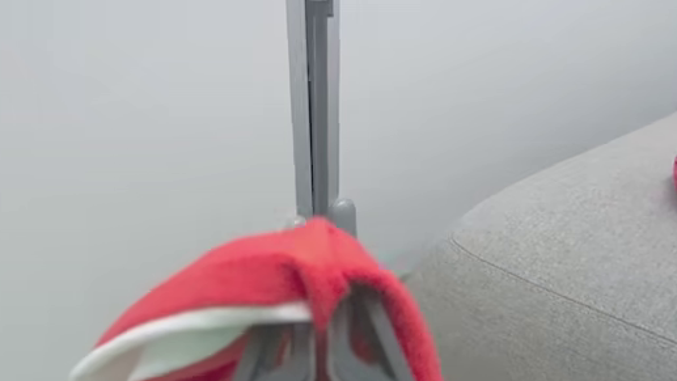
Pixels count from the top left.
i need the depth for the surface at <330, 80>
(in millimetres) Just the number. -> 765
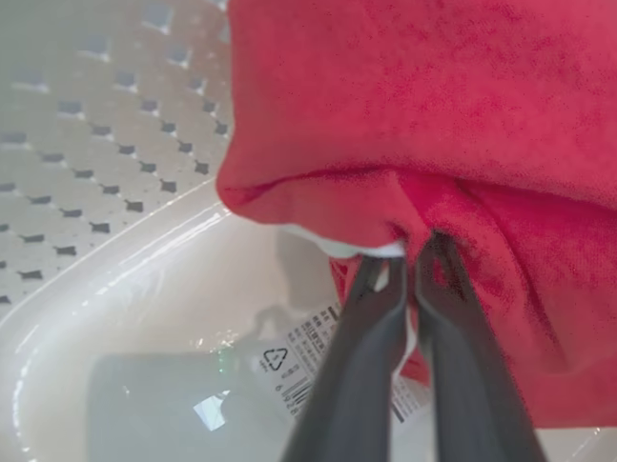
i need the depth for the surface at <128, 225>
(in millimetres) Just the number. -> 203
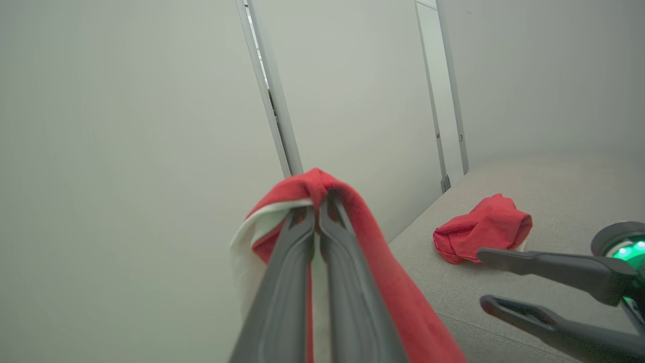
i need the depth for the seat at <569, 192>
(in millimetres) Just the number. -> 671
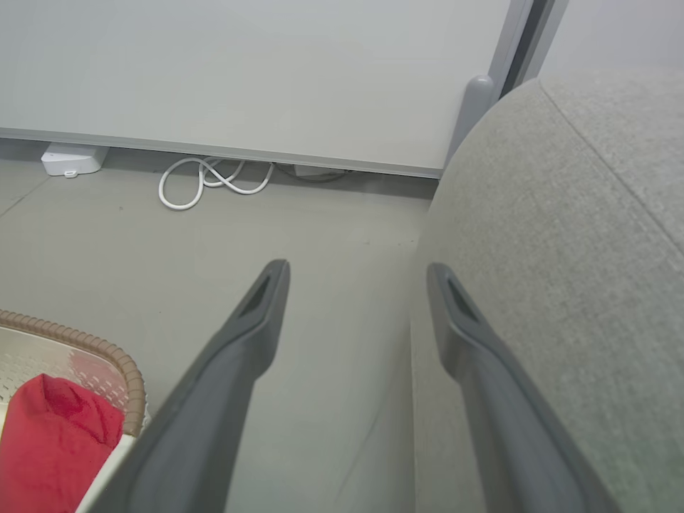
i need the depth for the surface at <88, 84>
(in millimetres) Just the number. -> 556
